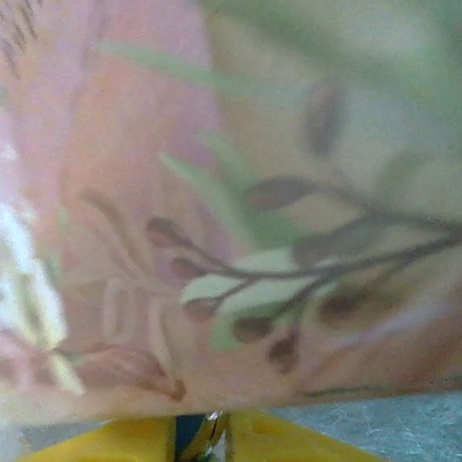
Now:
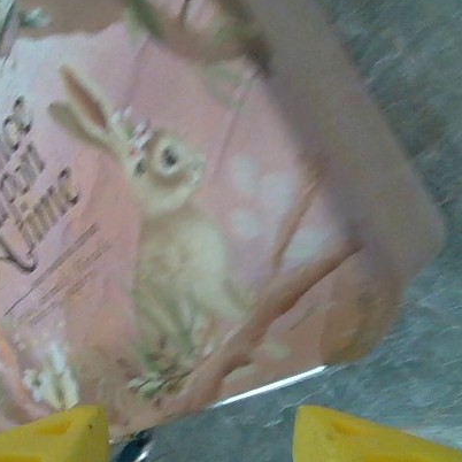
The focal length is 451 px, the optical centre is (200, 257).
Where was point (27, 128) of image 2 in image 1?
out of view
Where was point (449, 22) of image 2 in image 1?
out of view
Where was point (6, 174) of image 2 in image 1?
out of view
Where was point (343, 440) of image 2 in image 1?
on the gripper
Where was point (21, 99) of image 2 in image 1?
out of view
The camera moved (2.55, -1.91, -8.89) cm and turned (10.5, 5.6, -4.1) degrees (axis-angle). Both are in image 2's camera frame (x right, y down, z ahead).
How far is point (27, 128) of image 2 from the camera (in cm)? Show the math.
In image 1: out of view, so can't triangulate
Depth by eye ~ 13.6 cm
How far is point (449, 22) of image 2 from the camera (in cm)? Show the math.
In image 1: out of view, so can't triangulate
Depth by eye ~ 13.6 cm
